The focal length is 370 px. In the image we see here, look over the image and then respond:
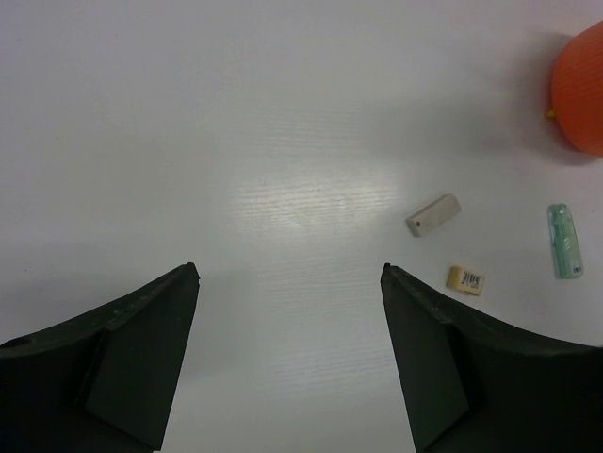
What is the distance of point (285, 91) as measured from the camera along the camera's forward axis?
329 millimetres

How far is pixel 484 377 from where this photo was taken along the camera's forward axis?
0.218 ft

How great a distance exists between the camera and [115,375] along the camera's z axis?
0.282 ft

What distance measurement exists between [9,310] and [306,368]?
9.21 inches

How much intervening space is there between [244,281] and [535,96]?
1.245 feet

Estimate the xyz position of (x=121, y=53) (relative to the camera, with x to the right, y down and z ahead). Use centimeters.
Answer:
(-14.7, -13.8, 29.1)

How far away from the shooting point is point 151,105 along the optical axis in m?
0.30

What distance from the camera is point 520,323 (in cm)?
39.8

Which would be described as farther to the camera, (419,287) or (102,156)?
(102,156)

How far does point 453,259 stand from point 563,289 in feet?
0.51

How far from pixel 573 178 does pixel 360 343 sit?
12.57 inches

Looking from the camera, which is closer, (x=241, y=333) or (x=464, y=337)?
(x=464, y=337)

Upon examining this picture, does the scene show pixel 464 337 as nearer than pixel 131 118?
Yes

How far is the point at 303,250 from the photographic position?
1.082 ft

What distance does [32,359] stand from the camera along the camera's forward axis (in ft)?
0.20

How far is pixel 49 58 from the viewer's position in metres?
0.28

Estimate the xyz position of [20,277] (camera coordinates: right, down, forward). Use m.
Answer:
(-0.209, 0.037, 0.268)
